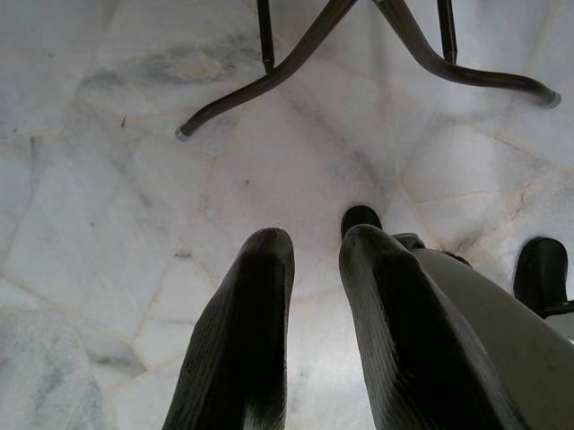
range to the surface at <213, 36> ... 69 centimeters.
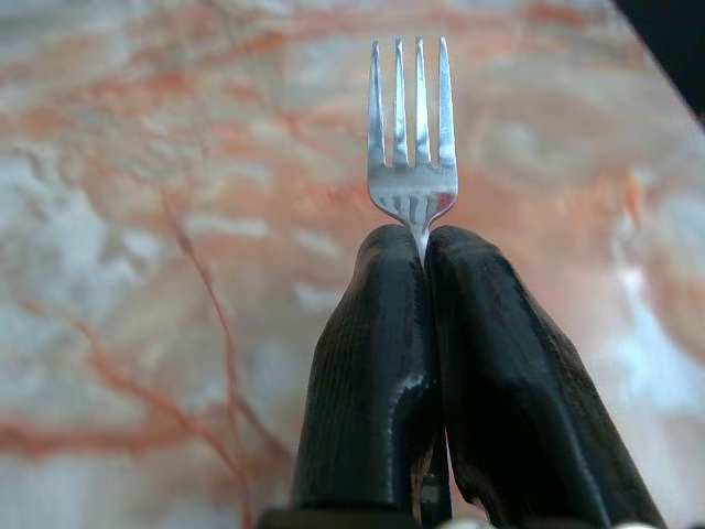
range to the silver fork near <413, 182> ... 12 centimeters.
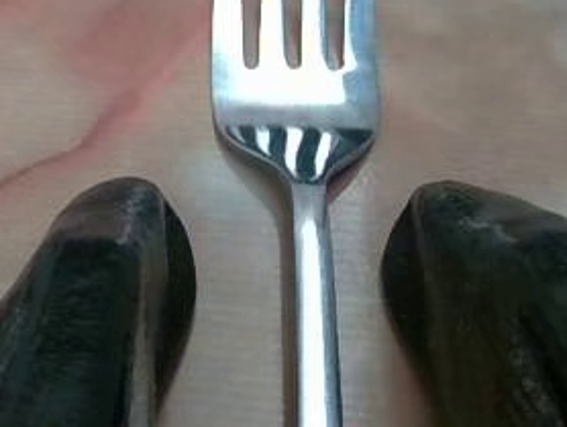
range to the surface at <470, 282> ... 8 centimeters.
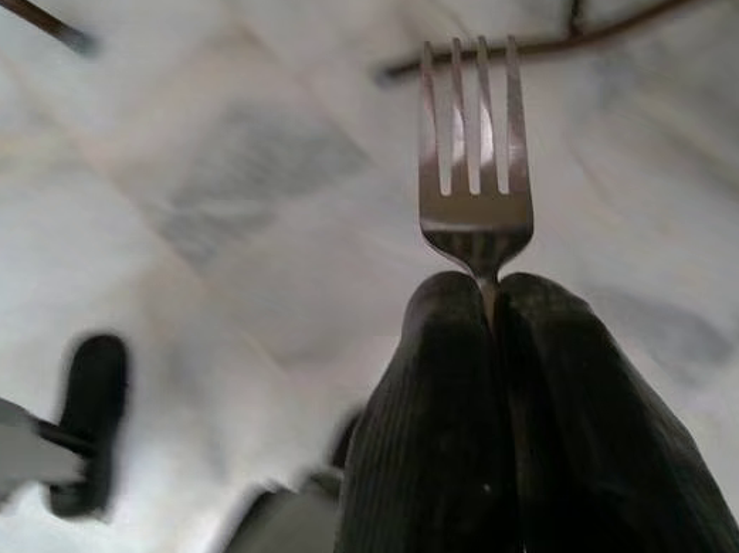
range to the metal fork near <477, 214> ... 11 centimeters.
